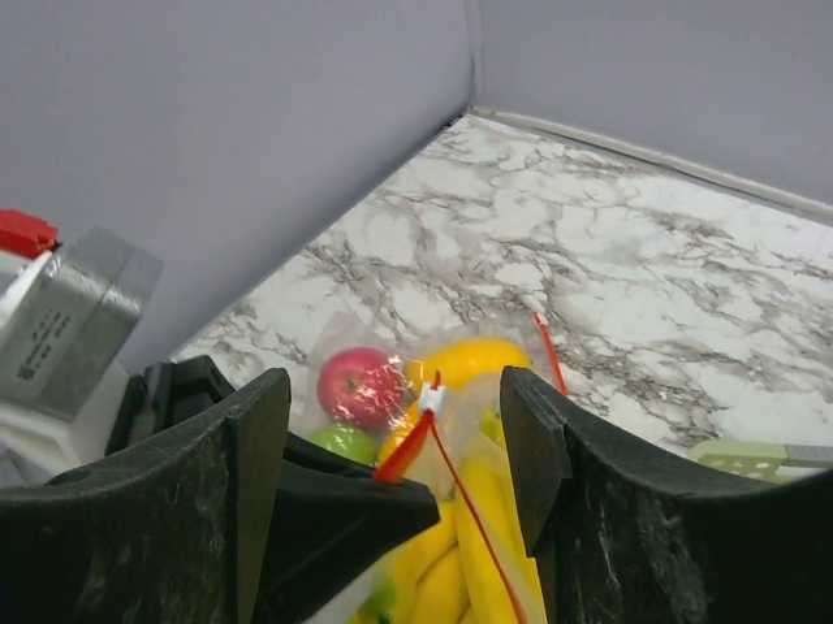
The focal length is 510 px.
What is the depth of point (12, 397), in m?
0.119
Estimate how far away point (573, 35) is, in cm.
66.7
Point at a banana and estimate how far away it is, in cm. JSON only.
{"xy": [440, 590], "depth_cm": 30.5}
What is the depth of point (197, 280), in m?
0.620
